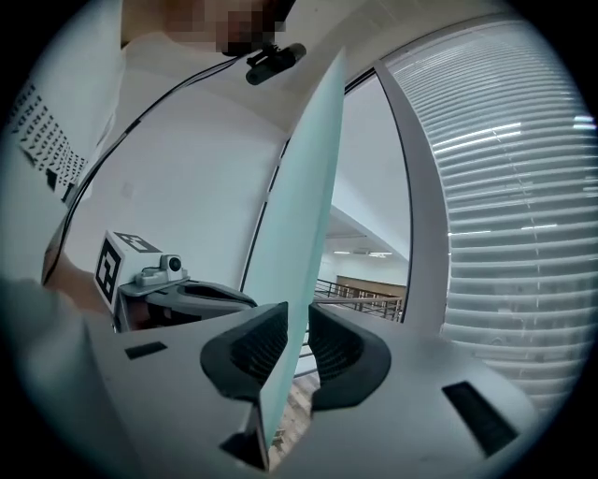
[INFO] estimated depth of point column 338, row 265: 5.798 meters.
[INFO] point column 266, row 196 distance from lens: 1.193 meters.
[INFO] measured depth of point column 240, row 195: 1.102 meters.
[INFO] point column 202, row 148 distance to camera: 0.912 meters.
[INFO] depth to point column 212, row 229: 0.978 meters.
